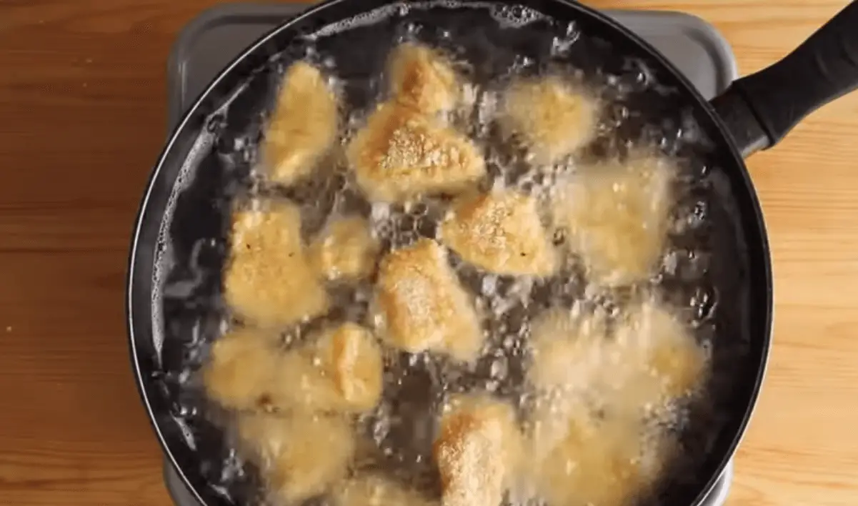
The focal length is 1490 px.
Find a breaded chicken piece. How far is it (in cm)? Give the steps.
Location: (412, 157)
Edge pixels: (348, 146), (484, 167)
Size in pixels = √((484 - 348)² + (167 - 146)²) = 138 px
Real size ≈ 5.6 cm
Distance = focal length × real size / size in pixels = 1490 × 5.6 / 138 = 60.5 cm
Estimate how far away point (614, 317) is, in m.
0.613
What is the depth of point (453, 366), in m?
0.615
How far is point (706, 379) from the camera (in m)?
0.609
